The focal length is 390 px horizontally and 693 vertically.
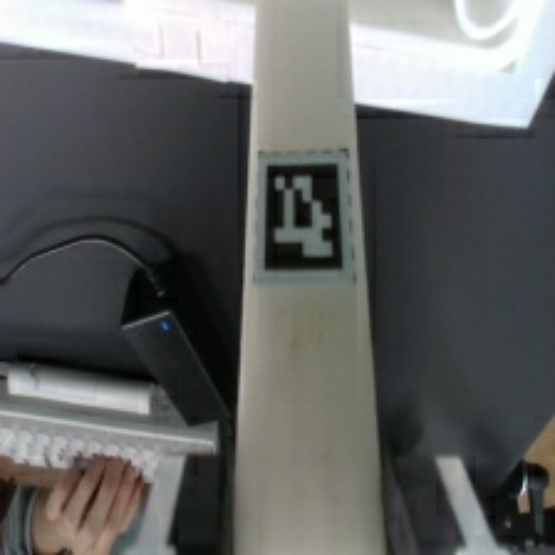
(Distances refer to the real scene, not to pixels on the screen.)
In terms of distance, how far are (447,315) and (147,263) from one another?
0.877 ft

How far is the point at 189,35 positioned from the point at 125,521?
400 millimetres

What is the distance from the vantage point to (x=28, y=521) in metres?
0.610

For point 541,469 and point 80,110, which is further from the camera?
point 541,469

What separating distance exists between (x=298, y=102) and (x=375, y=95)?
13.3 cm

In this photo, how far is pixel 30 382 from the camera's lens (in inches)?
16.70

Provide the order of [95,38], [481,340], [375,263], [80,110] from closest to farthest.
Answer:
[95,38] → [80,110] → [375,263] → [481,340]

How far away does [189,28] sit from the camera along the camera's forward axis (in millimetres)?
206

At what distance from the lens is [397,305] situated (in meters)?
0.358

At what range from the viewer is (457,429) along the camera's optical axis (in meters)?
0.459

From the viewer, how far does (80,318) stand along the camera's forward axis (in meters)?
0.393

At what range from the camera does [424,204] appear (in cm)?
29.9

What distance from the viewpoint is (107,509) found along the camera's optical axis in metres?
0.450

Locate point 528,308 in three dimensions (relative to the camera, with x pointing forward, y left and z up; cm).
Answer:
(34.9, -22.0, -1.8)

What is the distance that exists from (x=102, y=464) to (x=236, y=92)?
33.1cm

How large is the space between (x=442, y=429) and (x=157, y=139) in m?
0.366

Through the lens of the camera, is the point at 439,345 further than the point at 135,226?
Yes

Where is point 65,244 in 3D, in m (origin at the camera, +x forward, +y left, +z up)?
(0.329, 0.181, 0.014)

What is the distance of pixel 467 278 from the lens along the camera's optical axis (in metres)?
0.336

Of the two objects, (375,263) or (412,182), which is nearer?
(412,182)

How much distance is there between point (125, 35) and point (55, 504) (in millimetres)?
377

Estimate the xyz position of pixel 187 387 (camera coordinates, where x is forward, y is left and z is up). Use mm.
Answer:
(381, 92, -63)

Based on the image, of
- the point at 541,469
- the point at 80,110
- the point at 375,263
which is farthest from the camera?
the point at 541,469
